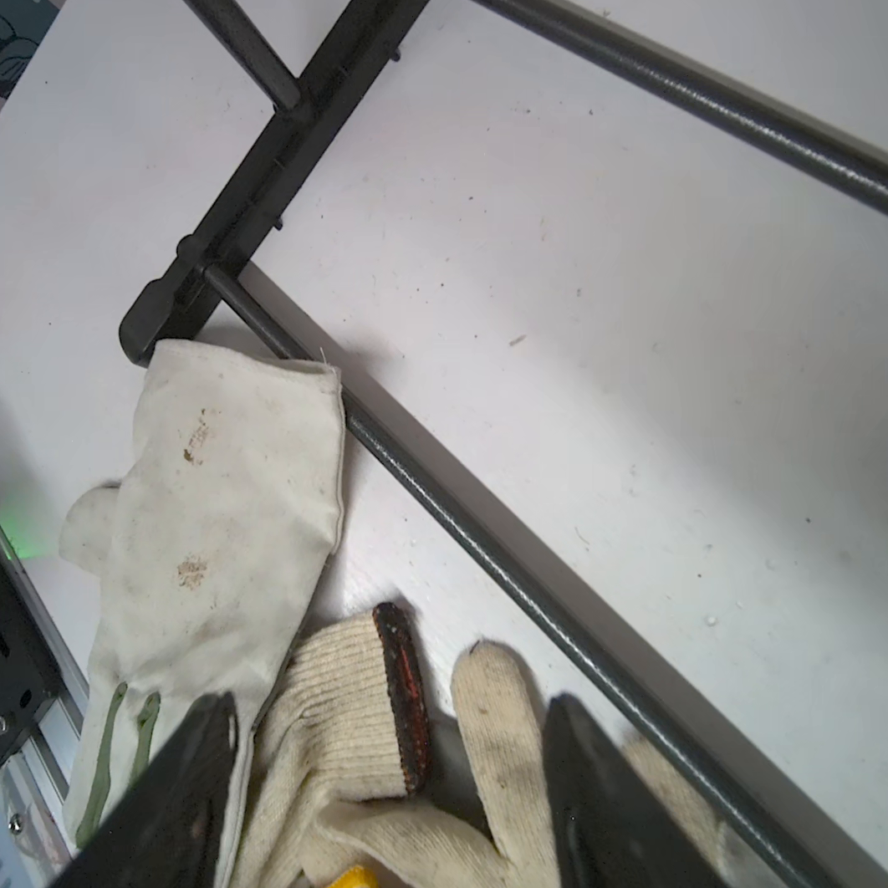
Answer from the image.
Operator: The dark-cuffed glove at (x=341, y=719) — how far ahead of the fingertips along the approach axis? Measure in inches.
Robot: The dark-cuffed glove at (x=341, y=719) is 3.8 inches ahead.
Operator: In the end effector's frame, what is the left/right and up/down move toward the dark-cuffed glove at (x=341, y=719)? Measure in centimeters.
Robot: Go 1.9 centimeters left and 13.6 centimeters down.
